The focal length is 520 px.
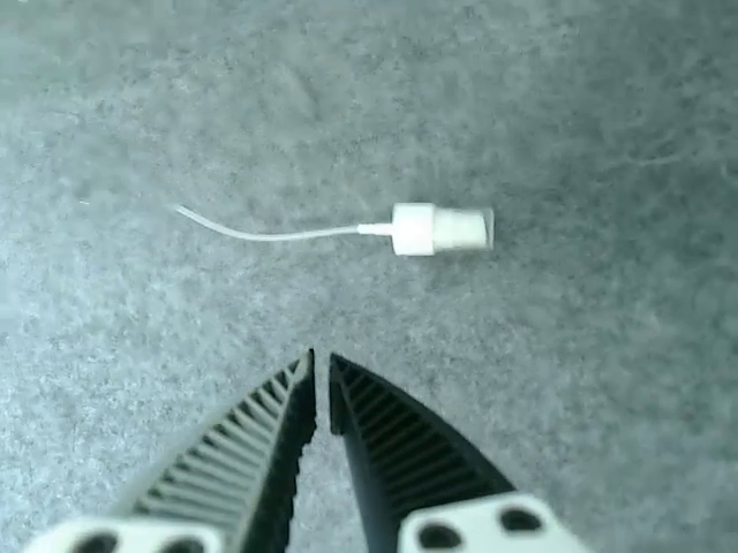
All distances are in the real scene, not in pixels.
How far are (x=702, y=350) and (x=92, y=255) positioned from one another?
1.021ft

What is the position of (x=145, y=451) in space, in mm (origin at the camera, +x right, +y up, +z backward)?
(-120, -93, -283)

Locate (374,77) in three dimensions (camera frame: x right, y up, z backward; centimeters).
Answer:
(0.4, 10.0, -25.7)

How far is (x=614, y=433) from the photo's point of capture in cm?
22.2

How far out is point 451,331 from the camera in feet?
0.798

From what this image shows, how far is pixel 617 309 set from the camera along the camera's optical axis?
0.221 meters

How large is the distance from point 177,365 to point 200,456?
203mm

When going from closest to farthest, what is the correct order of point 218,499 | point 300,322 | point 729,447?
1. point 218,499
2. point 729,447
3. point 300,322

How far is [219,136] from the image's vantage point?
0.284 metres

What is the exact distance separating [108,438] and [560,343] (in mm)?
243

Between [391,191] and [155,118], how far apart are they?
14.6 centimetres

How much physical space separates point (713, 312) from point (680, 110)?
0.083m

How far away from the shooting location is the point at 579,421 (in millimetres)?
226

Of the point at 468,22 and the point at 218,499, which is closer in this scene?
the point at 218,499

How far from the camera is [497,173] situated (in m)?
0.236

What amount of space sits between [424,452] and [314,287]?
0.577ft

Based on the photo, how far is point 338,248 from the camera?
26.1 centimetres

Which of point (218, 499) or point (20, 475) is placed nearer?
point (218, 499)

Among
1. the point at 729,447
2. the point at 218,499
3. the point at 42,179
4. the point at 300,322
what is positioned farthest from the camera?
the point at 42,179

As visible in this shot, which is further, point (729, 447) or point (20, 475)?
point (20, 475)

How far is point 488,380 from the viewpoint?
238 mm

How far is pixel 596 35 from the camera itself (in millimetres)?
223

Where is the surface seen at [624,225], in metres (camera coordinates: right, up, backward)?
(0.108, 0.023, -0.220)
